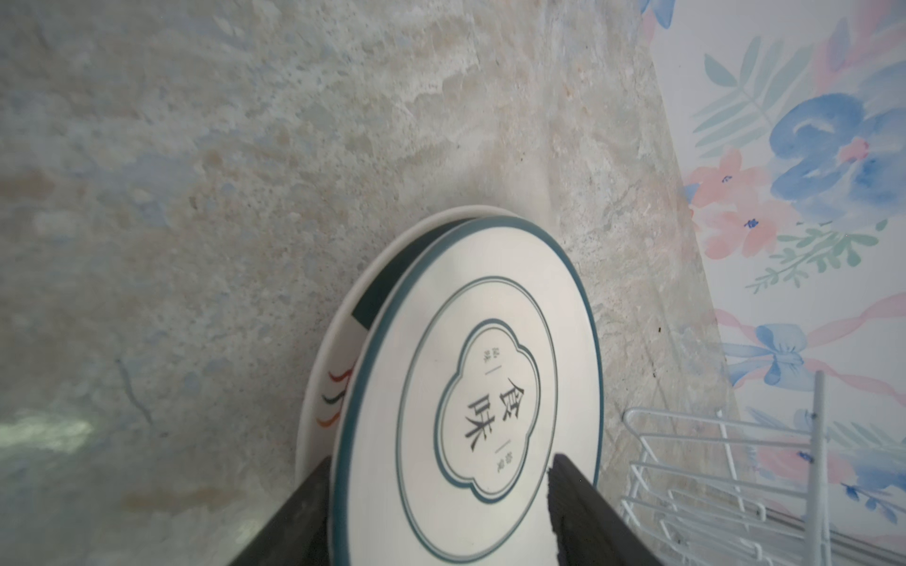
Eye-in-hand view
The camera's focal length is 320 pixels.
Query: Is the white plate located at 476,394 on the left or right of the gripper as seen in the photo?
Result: Right.
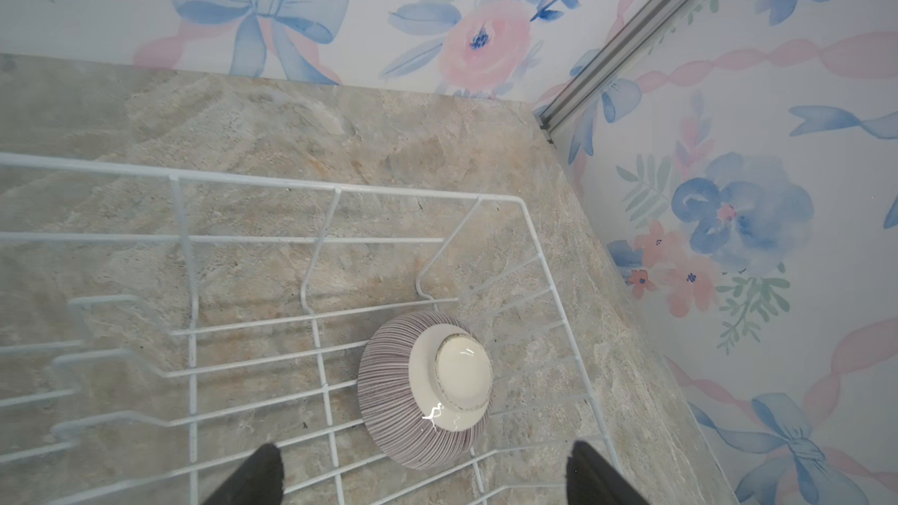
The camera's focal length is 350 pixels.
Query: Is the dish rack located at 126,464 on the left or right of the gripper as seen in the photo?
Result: Left.
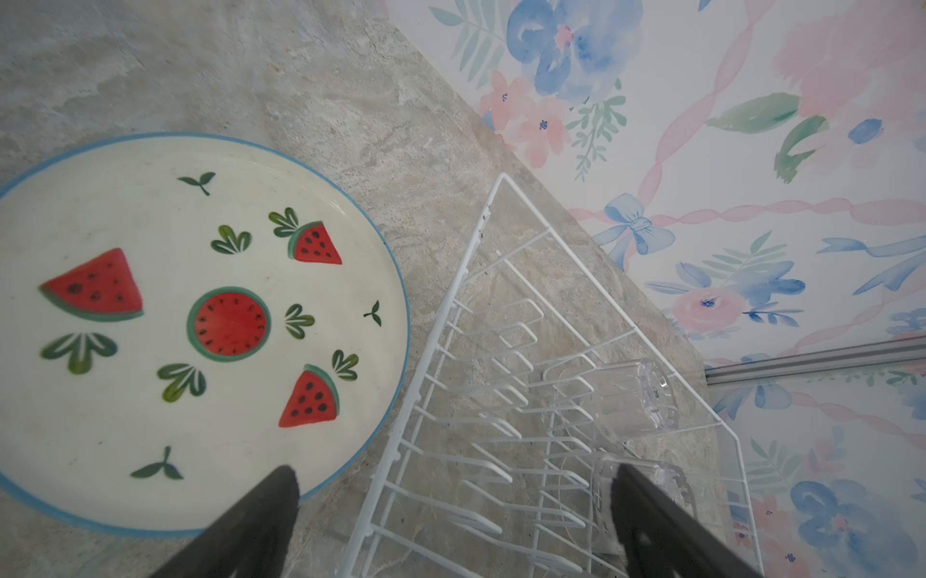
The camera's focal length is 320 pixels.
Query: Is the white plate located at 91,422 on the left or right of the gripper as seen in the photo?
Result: Left.
